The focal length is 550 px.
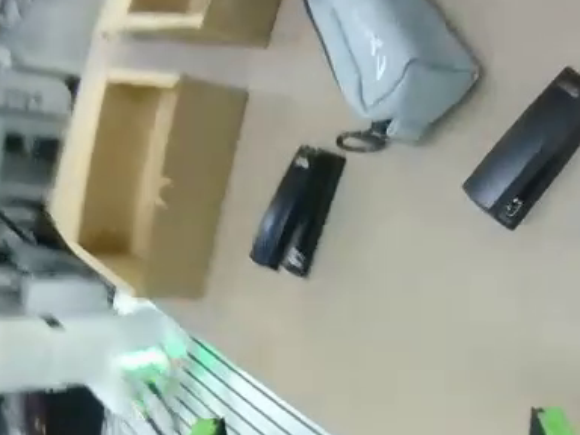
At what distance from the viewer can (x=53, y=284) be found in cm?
238.9

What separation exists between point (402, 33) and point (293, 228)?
7.59 inches

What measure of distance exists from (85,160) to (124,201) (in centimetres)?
7.9

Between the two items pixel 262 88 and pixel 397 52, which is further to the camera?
pixel 262 88

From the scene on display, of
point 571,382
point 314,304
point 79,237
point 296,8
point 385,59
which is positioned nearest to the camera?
point 571,382

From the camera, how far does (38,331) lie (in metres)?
0.78

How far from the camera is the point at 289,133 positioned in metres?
0.54

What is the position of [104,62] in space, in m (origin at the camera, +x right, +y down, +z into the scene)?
(-0.315, -0.266, 0.871)

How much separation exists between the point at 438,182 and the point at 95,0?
3.46 metres

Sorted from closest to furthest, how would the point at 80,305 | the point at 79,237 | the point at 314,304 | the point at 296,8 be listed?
1. the point at 314,304
2. the point at 296,8
3. the point at 79,237
4. the point at 80,305

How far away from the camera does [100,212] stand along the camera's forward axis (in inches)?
27.47

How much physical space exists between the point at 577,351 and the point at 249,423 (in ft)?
1.74

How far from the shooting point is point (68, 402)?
2.10 m

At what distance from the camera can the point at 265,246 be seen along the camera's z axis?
47.4 centimetres

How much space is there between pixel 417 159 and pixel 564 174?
0.404 feet

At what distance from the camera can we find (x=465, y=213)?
0.40 meters

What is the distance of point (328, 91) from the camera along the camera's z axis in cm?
50.7

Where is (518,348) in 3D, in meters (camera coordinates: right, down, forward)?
(0.162, 0.091, 0.357)

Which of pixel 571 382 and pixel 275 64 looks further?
pixel 275 64

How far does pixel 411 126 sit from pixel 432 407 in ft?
0.72

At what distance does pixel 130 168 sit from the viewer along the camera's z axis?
71.3 centimetres

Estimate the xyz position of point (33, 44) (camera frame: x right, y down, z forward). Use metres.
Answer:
(-2.089, -1.438, 3.986)

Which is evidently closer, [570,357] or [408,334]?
[570,357]
